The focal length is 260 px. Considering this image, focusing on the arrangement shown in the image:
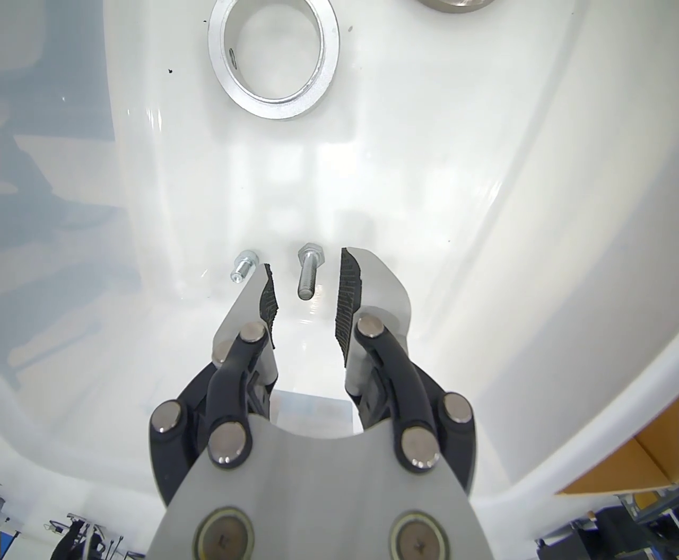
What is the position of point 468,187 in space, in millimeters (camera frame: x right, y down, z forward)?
(74, -44, 128)

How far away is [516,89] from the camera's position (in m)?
0.105

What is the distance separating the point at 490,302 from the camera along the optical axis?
165 millimetres

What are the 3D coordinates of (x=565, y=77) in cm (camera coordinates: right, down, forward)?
(11.0, -8.9, 10.2)

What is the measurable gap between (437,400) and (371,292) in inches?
1.63

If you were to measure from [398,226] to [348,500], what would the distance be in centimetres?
12.0

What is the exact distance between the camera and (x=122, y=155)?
0.402 ft

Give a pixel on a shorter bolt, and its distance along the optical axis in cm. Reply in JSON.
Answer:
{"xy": [243, 265], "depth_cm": 14.3}

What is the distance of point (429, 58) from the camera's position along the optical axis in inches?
3.97

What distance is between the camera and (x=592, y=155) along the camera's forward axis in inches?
4.61

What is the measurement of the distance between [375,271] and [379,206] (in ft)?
0.155

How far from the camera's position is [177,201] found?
0.134 m

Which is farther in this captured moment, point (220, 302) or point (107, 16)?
point (220, 302)

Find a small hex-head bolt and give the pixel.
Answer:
(307, 274)

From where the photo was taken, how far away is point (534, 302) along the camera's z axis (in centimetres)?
16.3

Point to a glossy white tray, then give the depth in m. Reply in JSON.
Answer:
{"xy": [556, 296], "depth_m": 0.160}

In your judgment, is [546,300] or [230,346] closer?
[230,346]

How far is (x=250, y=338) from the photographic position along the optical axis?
0.084 meters

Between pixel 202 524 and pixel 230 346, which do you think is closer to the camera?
pixel 202 524

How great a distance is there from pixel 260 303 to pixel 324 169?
72mm
